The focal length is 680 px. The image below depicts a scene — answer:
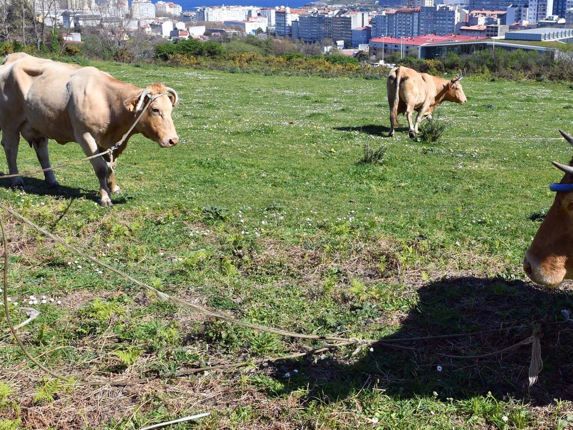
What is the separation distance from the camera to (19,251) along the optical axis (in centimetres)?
917

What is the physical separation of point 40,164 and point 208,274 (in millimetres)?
7796

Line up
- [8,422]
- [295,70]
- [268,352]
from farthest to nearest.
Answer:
[295,70], [268,352], [8,422]

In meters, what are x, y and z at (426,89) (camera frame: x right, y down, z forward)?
(4.33, -3.87, 20.64)

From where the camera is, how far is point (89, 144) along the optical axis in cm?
1218

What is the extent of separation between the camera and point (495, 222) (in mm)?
10354

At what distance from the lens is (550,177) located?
14.1 metres

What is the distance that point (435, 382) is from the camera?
5.74 meters

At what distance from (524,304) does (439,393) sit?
6.68 feet

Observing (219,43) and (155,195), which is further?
(219,43)

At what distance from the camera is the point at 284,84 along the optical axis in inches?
1372

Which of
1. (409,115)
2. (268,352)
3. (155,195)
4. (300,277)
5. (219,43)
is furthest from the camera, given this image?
(219,43)

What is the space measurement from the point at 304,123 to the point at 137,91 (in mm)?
10213

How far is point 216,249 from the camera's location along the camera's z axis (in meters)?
9.12

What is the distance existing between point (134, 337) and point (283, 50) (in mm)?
75052

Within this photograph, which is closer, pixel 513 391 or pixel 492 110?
pixel 513 391

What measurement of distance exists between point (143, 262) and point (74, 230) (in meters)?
1.93

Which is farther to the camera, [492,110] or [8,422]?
[492,110]

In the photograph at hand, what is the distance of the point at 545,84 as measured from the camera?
121ft

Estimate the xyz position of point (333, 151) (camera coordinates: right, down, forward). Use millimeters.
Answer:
(1174, -1581, 16860)

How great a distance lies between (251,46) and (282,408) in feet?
242

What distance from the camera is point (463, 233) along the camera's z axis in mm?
9739

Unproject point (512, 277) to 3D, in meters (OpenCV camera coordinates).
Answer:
(2.71, 0.75, 7.87)
